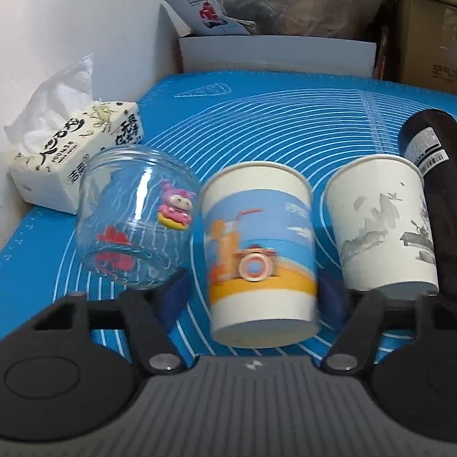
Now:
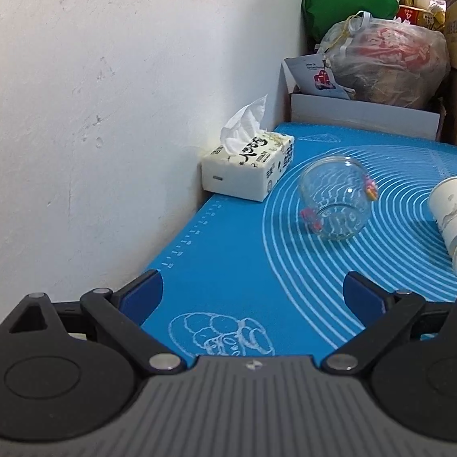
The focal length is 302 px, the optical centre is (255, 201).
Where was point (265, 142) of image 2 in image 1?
[81, 124]
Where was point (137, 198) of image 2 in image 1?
out of view
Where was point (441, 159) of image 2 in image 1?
[377, 105]
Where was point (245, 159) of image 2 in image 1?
[41, 161]
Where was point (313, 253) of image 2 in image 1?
hidden
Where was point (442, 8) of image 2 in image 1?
out of view
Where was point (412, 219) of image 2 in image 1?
hidden
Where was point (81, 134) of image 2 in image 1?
out of view
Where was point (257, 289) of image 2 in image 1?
hidden
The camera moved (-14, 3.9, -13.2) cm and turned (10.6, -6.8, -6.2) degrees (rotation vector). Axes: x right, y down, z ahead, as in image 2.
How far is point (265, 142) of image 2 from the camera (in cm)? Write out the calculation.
Match in image 1: (81, 124)
Lens distortion: too large to triangulate
Estimated depth ≈ 40.1 cm
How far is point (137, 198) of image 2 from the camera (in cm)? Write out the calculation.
Match in image 1: out of view, so can't triangulate
Estimated depth ≈ 28.1 cm
